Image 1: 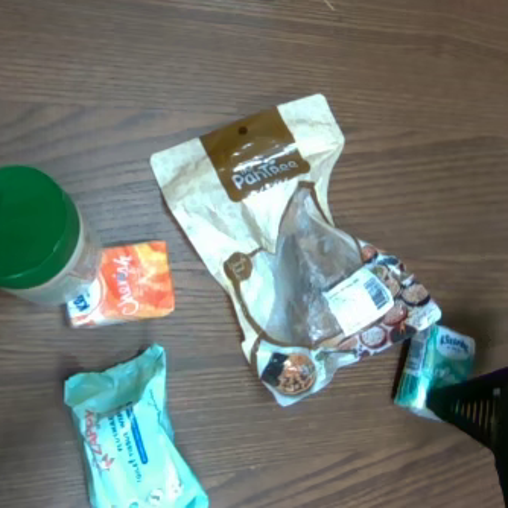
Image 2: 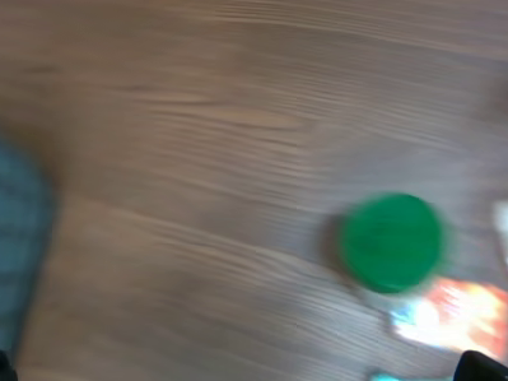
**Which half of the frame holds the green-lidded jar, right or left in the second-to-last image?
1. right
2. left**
2.

